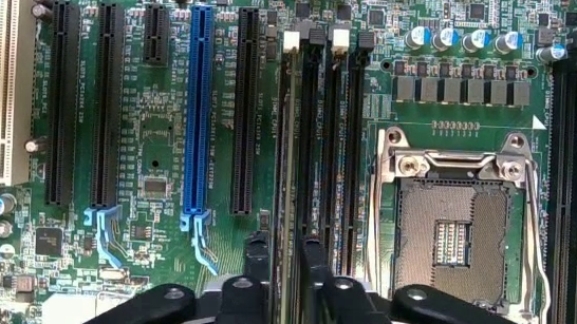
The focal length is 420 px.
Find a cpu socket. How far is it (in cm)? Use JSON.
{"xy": [452, 235], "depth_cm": 18.5}
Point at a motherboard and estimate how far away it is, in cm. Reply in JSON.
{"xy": [155, 140], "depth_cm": 18.8}
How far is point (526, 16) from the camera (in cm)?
18.7
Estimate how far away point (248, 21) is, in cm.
18.0
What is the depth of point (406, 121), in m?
0.187
